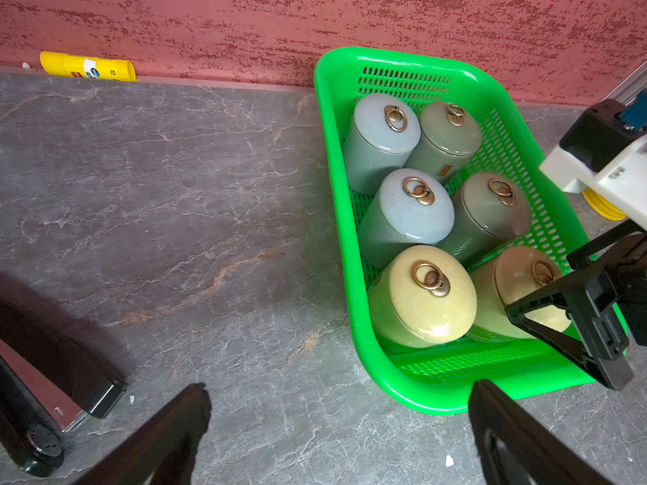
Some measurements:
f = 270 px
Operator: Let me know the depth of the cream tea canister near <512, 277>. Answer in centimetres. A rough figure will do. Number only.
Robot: 24
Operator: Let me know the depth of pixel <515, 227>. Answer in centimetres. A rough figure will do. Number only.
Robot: 27
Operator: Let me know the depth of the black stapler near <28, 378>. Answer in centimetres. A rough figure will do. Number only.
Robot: 22
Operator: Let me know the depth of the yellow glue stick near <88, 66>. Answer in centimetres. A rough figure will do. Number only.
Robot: 37
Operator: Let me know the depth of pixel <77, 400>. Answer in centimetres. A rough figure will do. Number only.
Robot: 21
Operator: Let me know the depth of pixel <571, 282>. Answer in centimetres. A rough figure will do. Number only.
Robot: 16
